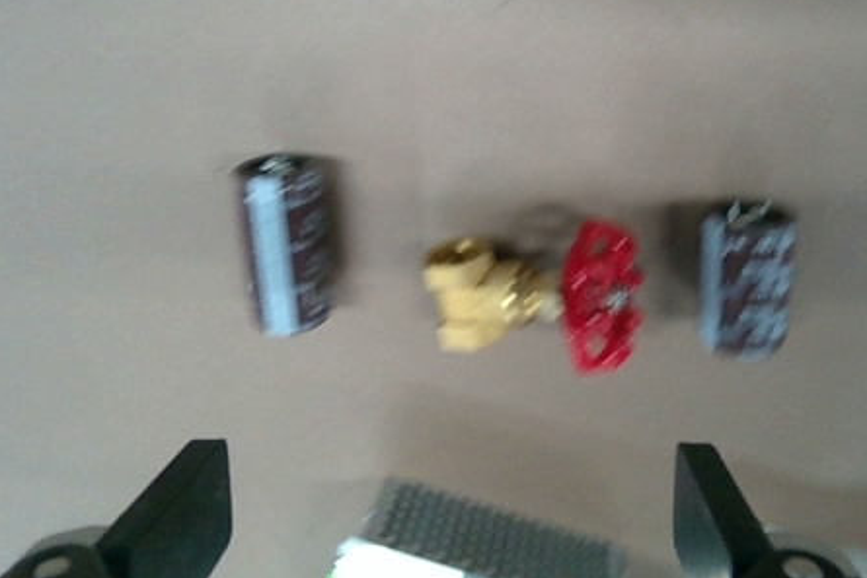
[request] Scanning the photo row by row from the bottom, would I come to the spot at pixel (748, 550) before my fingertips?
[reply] Yes
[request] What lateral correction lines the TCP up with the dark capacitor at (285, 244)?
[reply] Left 6.4 cm
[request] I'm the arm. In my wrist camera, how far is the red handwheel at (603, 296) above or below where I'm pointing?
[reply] Up 2.5 cm
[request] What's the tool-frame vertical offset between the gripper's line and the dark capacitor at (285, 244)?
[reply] Up 3.8 cm
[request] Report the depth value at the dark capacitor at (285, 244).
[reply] About 26.2 cm
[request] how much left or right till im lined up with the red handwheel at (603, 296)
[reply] Right 4.3 cm
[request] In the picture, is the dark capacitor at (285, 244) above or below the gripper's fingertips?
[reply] Above
